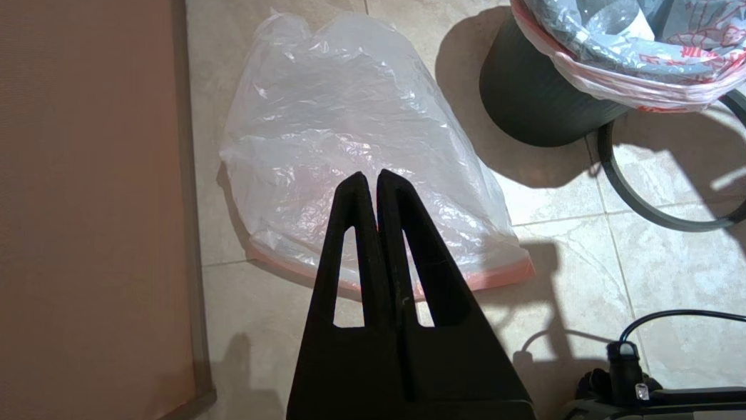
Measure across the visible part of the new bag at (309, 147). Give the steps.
True size ≈ 32.0 cm
Opposite edges: (220, 145), (475, 152)
Size in the image = √((475 - 220)² + (152 - 145)²) = 255 px
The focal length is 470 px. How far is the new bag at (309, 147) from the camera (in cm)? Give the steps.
Depth = focal length × true size / size in the image = 470 × 32.0 / 255 = 59.0 cm
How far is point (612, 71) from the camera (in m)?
0.45
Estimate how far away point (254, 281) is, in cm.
65.9
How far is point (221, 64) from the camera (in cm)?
75.1
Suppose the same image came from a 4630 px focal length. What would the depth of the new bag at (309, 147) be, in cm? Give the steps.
Depth = focal length × true size / size in the image = 4630 × 32.0 / 255 = 581.0 cm
